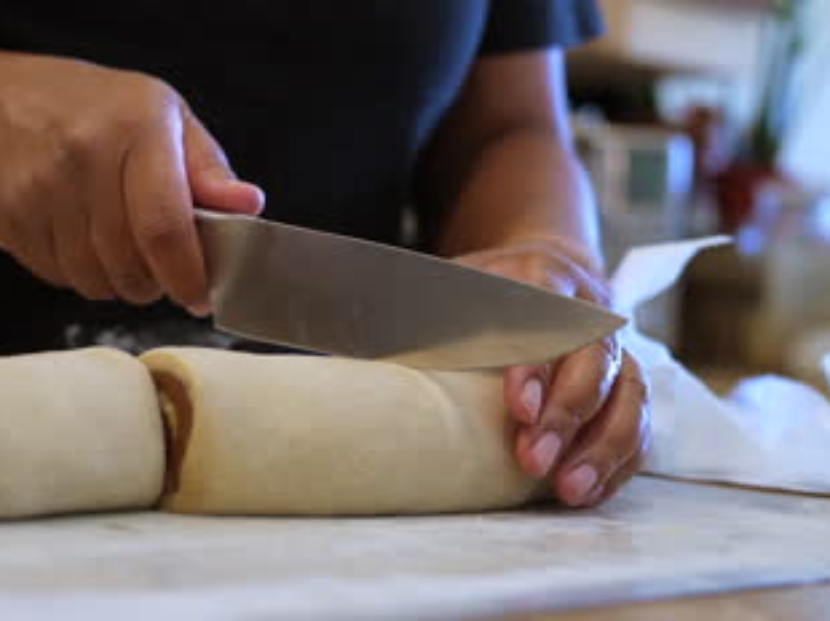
1. the rolled dough log at (330, 434), width
Report lengths in cm. Just the number.
7.0
2. How wide does the hand have to open to take the chef's knife at (384, 301)? Report lengths in cm. Just the number.
5.2
3. I'd like the real length of the rolled dough log at (330, 434), please. Report lengths in cm. Just the number.
17.7
4. what depth is the rolled dough log at (330, 434) at
Report lengths in cm. Just the number.
86.3
